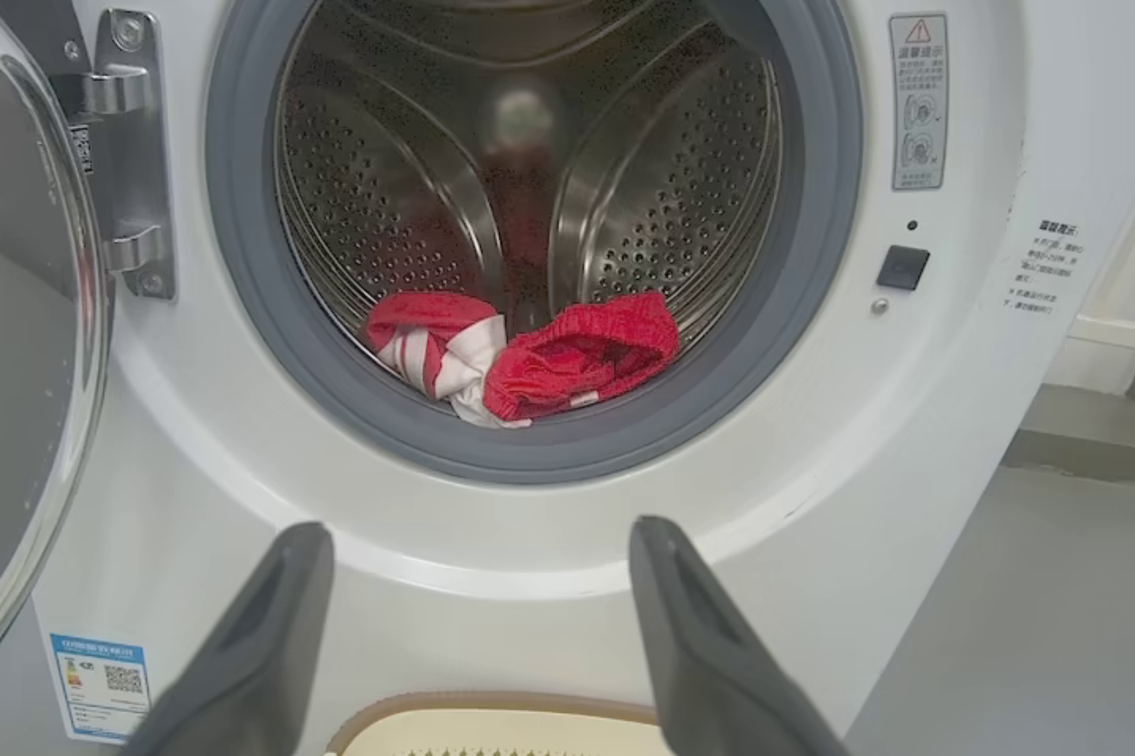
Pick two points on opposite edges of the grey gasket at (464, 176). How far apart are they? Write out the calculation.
True size: about 33.3 cm
Edges: (206, 176), (858, 176)
Apparent size = 858 - 206 = 652 px
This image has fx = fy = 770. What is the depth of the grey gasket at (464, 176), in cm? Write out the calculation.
Distance from the camera = focal length * true size / apparent size = 770 * 33.3 / 652 = 39.3 cm
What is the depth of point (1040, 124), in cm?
35.2
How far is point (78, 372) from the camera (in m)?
0.269
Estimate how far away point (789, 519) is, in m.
0.470
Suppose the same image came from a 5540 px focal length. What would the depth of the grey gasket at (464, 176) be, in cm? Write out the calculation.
Distance from the camera = focal length * true size / apparent size = 5540 * 33.3 / 652 = 282.9 cm
